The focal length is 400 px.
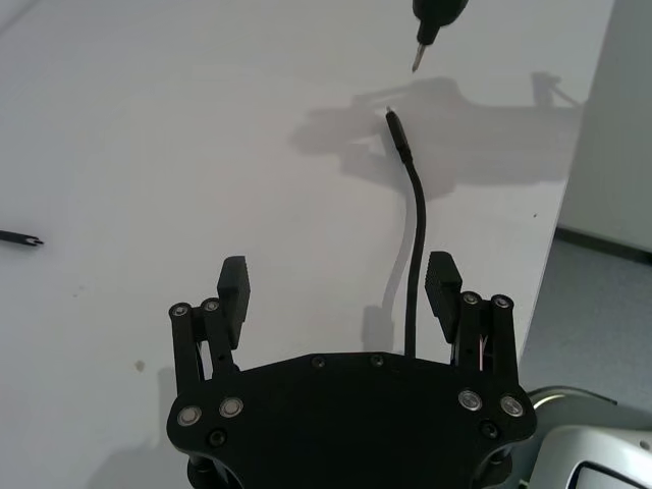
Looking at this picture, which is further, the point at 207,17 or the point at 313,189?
the point at 207,17

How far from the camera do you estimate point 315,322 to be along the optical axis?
21.0 cm

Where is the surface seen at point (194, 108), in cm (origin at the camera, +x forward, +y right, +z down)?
(30.0, -9.8, -10.4)

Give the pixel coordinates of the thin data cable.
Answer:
[415, 265]

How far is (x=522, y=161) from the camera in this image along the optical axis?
0.912ft

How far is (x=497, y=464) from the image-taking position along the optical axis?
0.098 meters

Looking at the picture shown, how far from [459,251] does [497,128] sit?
115 mm

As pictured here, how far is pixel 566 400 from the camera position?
0.830 meters

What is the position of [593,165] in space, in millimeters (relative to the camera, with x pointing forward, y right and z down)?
(709, 480, -144)

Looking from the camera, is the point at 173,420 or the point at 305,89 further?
the point at 305,89

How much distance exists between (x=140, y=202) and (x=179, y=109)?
9.1 cm

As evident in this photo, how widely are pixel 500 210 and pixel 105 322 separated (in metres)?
0.239

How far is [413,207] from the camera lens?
0.844 ft

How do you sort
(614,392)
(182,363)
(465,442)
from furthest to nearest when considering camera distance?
(614,392) > (182,363) > (465,442)

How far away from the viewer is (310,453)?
0.295ft

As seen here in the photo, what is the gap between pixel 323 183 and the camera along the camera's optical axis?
264 mm

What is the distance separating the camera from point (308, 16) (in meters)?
0.375

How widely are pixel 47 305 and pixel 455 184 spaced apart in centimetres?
25.0
